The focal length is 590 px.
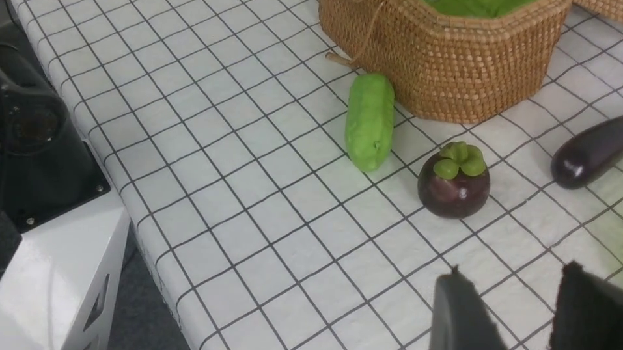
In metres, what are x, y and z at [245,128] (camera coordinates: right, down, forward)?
(-0.072, -0.050, 0.636)

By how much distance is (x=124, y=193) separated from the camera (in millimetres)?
590

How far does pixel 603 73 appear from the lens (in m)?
0.659

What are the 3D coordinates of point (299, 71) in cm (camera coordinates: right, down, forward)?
(-1.4, -12.1, 68.8)

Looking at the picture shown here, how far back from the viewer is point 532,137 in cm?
60.7

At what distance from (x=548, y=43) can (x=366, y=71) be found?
7.61 inches

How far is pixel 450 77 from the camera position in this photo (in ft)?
1.869

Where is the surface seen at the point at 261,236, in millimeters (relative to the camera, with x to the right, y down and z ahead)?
(-47, 58, 550)

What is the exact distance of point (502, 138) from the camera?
23.93 inches

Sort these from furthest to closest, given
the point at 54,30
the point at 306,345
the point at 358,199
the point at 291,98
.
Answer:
the point at 54,30 > the point at 291,98 > the point at 358,199 > the point at 306,345

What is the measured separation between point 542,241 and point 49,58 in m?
0.600

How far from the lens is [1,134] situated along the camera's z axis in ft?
1.554

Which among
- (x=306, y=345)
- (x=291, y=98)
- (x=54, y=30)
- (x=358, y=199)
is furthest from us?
(x=54, y=30)

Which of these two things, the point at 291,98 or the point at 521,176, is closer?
the point at 521,176

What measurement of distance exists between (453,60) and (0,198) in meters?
0.434

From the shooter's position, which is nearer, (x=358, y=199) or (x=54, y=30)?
(x=358, y=199)

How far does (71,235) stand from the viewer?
1.903ft

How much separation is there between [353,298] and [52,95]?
1.009 ft

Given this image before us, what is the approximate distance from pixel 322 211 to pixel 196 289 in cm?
13.8

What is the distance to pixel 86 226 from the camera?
0.583m

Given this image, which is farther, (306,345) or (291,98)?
(291,98)

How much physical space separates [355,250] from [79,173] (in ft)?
0.915

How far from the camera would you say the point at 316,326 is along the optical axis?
49.4 cm
